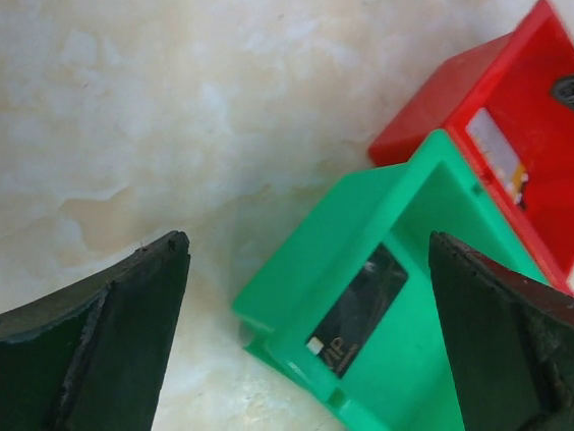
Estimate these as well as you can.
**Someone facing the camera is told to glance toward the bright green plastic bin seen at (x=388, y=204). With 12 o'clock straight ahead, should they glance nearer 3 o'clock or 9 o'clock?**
9 o'clock

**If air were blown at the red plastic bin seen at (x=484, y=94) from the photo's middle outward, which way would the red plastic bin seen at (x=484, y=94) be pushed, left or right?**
right

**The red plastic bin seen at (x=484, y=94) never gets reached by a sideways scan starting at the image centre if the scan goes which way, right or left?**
left

